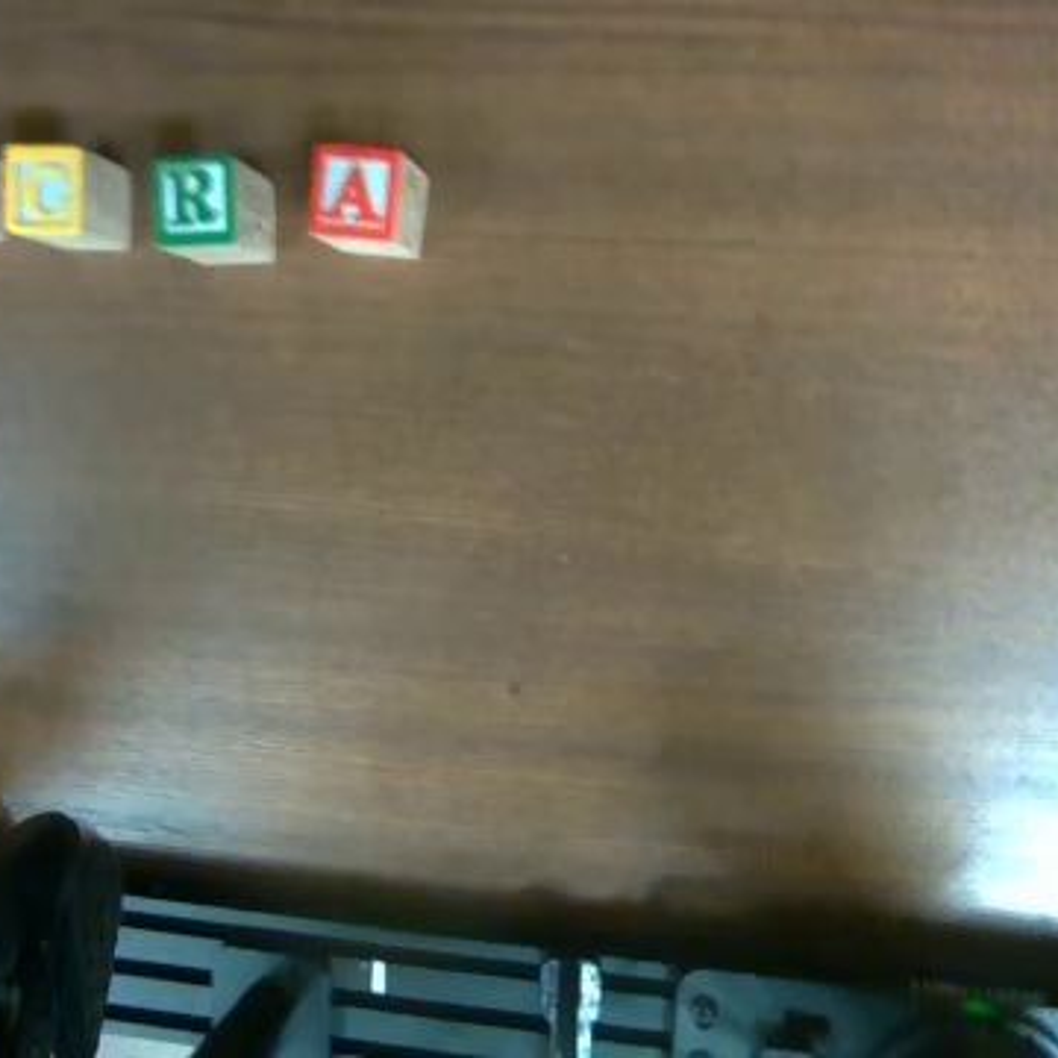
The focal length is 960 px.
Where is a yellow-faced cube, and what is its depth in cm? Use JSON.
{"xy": [69, 186], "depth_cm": 33.3}
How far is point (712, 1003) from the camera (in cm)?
33.2
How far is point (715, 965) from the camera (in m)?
0.34
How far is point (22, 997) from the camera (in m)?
0.08
